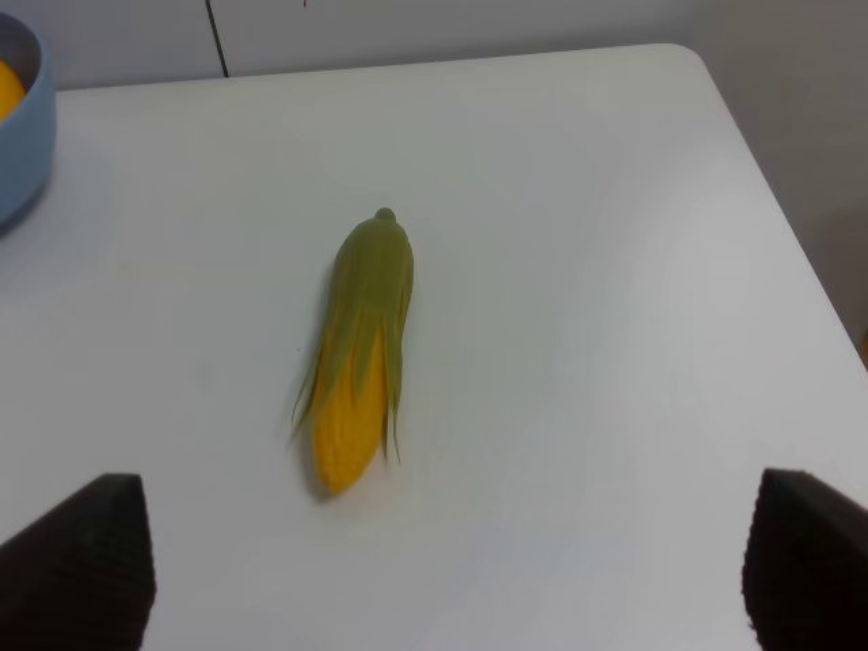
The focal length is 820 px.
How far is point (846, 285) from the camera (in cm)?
99.4
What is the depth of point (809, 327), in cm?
50.5
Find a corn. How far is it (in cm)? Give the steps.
Location: (360, 358)
Edges: (317, 348), (402, 357)
Apparent size = sqrt((402 - 317)^2 + (357 - 348)^2) = 85 px
Real size: about 4.8 cm
Depth = focal length * real size / apparent size = 820 * 4.8 / 85 = 46.3 cm
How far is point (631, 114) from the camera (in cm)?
64.6
